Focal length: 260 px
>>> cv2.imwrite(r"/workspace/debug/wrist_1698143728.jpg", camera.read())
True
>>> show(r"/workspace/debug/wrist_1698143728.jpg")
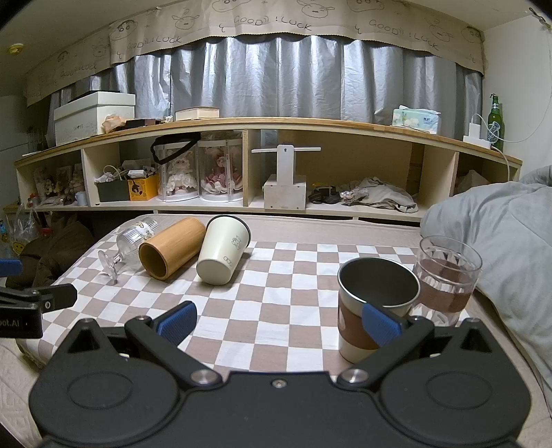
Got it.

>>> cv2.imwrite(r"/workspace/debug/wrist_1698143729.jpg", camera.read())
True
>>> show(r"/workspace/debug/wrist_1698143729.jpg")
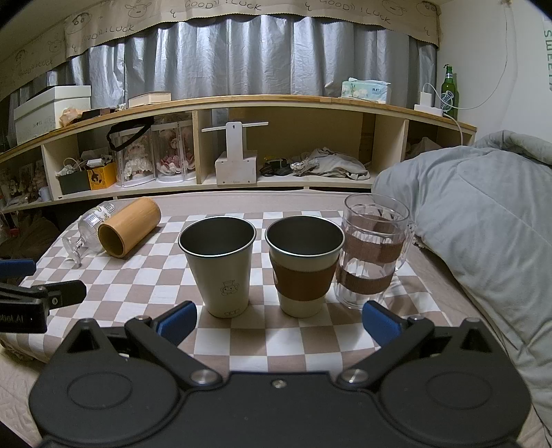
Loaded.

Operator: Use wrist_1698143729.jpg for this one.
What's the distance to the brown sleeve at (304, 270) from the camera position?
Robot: 24.9 centimeters
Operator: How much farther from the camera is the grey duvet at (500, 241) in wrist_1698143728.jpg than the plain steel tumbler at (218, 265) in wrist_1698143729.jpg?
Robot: 16.4 centimeters
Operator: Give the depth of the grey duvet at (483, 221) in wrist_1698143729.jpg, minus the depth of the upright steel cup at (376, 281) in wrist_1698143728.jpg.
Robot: 12.3 centimeters
